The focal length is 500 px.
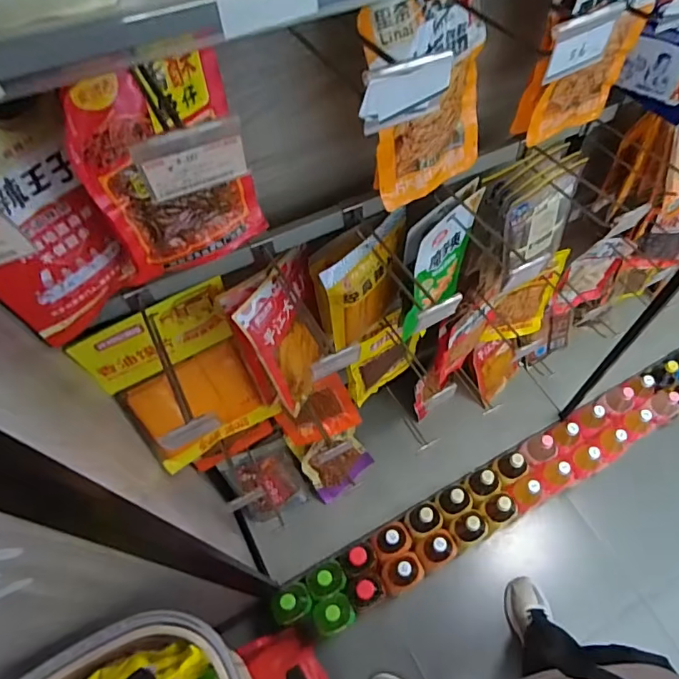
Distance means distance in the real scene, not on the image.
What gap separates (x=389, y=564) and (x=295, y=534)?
0.867 ft

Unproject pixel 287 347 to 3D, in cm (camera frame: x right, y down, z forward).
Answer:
(-7.6, 1.4, 77.6)

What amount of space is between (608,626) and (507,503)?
1.854ft

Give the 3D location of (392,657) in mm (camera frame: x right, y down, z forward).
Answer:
(135, 812, 1210)

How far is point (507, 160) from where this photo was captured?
2.607 ft

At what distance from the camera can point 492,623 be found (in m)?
1.231

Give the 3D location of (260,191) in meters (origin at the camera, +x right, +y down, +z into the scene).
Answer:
(-0.096, -0.187, 0.662)

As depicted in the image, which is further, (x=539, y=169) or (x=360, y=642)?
(x=360, y=642)

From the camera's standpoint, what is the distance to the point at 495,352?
134.8 cm

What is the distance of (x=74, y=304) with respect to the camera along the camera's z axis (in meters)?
0.582

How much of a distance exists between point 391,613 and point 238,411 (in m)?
0.789

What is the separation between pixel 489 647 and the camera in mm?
1209

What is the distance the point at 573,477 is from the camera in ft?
4.278

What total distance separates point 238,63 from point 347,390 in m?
0.652

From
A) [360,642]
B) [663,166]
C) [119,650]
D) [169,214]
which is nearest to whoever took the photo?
[169,214]

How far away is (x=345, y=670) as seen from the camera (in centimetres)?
118.7

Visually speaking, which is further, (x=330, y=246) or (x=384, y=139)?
(x=330, y=246)

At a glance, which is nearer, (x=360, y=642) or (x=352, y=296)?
(x=352, y=296)

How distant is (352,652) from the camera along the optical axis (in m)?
1.206

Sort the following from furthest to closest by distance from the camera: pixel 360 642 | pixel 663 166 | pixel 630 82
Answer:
pixel 360 642 → pixel 663 166 → pixel 630 82

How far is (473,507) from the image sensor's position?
1237 millimetres

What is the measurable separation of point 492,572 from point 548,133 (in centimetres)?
111.0

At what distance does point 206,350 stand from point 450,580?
37.41 inches
